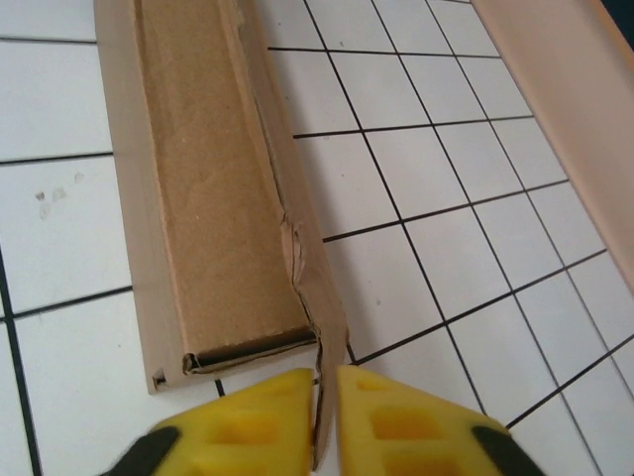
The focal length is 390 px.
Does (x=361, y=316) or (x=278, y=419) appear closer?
(x=278, y=419)

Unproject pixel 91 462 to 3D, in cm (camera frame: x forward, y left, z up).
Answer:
(21.2, 12.3, -12.0)

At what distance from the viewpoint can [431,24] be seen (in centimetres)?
51.1

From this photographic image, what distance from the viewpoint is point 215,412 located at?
6.9cm

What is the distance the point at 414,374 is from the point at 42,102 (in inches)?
13.43

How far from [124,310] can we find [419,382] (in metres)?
0.226

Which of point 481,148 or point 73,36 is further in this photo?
point 481,148

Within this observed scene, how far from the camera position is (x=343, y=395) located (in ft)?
0.241

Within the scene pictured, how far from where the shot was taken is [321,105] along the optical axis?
378 millimetres

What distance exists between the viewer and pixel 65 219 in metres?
0.250

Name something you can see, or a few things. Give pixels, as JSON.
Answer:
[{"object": "small tear", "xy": [292, 249]}]

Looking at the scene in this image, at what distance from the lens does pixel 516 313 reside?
0.384 m

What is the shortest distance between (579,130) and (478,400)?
404 mm

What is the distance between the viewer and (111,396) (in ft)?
0.741

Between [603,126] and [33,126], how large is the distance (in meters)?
0.612

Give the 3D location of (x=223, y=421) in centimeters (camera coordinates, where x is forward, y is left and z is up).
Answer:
(6.8, 1.6, -3.1)

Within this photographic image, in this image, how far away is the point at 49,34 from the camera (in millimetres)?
290

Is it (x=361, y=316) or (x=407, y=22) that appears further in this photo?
(x=407, y=22)
